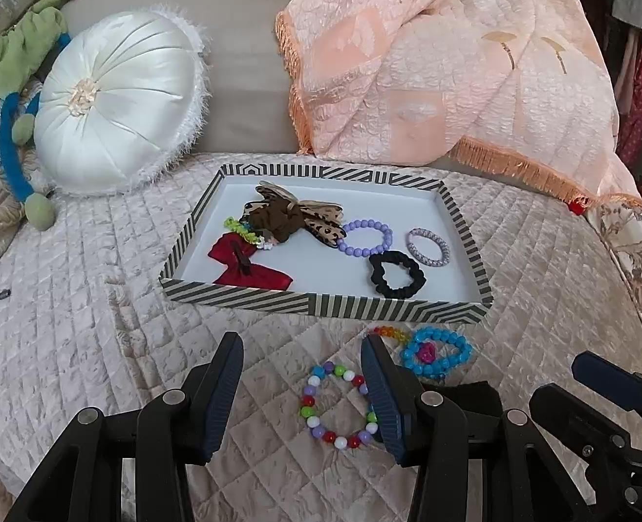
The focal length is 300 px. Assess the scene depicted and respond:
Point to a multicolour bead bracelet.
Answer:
(338, 412)

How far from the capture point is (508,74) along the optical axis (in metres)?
0.39

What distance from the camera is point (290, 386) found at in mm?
232

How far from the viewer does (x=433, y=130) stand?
46.6cm

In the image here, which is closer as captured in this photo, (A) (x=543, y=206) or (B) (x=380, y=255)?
(B) (x=380, y=255)

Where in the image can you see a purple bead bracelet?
(365, 238)

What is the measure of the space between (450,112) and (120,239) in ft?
1.82

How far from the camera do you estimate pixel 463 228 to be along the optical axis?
34.9cm

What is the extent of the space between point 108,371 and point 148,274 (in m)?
0.13

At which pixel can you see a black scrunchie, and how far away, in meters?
(396, 275), 0.325 meters

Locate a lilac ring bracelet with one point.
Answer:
(427, 246)

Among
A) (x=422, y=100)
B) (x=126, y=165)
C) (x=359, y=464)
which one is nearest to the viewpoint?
(x=359, y=464)

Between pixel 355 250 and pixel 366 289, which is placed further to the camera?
pixel 355 250

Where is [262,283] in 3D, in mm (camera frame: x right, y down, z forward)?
(-56, 22, 287)

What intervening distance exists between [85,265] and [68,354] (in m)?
0.14

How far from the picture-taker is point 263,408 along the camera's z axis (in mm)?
214

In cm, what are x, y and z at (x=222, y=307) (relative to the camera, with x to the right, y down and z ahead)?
(-9.7, 4.6, 28.5)

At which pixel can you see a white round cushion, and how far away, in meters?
(118,104), 0.355 meters

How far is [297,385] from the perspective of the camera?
232 millimetres

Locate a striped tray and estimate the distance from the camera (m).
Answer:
(319, 304), 0.267 m

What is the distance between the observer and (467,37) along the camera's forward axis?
0.40 meters

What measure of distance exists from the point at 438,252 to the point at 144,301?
1.138 ft

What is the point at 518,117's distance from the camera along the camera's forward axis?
1.403 ft
